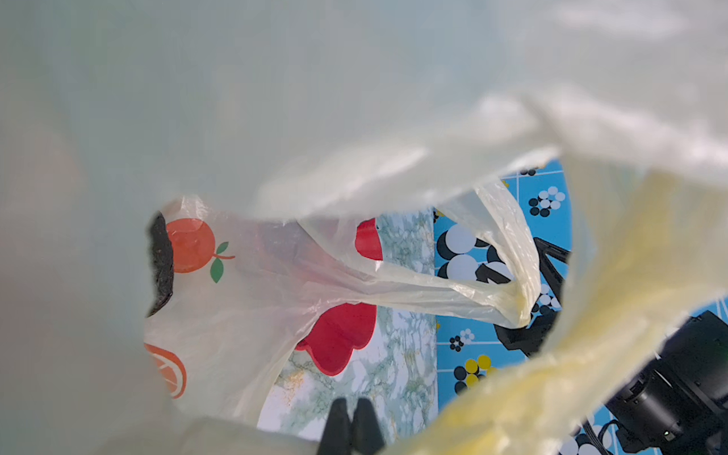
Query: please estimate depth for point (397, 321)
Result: Point (397, 321) sits about 691 mm away.
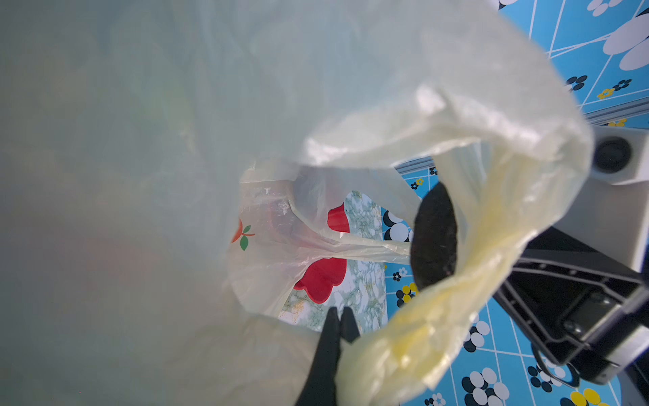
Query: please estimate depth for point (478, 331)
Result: Point (478, 331) sits about 698 mm away.
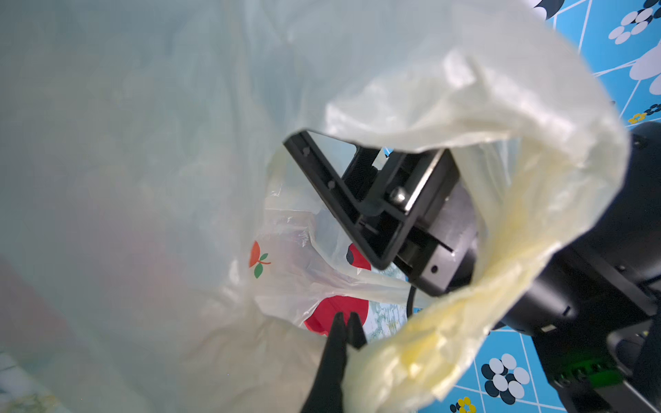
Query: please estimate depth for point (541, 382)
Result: Point (541, 382) sits about 618 mm away.
